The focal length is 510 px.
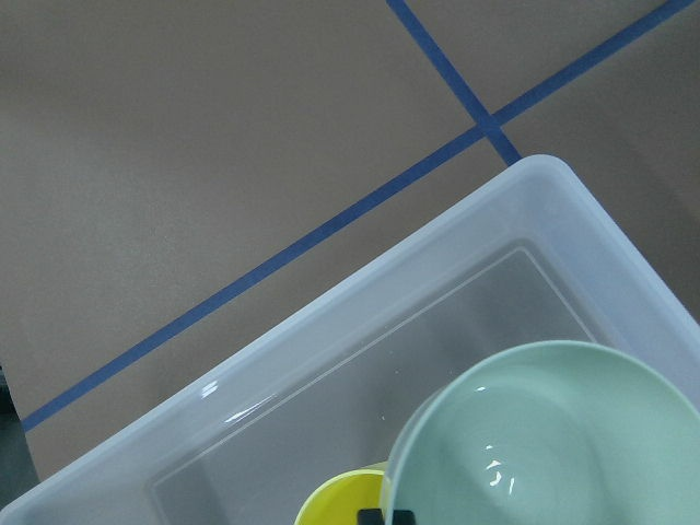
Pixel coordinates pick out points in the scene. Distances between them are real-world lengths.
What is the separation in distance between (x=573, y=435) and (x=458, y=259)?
113 millimetres

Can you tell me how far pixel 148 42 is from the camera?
41.0cm

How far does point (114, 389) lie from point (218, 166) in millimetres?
177

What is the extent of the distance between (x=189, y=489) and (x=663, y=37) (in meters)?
0.414

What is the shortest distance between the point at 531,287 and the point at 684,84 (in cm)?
15.1

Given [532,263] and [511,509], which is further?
[532,263]

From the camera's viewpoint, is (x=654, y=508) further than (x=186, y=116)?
No

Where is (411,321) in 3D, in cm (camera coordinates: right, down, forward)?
(3.8, 3.5, 31.8)

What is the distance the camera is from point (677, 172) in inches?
11.58

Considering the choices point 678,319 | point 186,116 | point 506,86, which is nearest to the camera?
point 678,319

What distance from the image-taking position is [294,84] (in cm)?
36.9

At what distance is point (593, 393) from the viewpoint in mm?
208

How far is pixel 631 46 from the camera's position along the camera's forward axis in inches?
12.32

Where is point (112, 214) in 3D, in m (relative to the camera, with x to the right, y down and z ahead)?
(-0.183, -0.039, 0.391)

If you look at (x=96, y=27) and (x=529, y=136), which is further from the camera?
(x=96, y=27)

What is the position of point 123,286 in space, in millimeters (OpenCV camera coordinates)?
(-169, 15, 377)

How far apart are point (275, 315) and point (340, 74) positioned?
0.175m

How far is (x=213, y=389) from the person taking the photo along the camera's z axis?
0.252 metres

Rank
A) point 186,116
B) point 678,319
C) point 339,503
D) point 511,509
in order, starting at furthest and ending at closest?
point 186,116
point 339,503
point 511,509
point 678,319

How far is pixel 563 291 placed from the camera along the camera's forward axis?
0.972ft

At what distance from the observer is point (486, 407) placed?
0.734 ft

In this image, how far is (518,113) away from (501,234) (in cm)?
8.6

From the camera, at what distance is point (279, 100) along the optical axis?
0.370 m
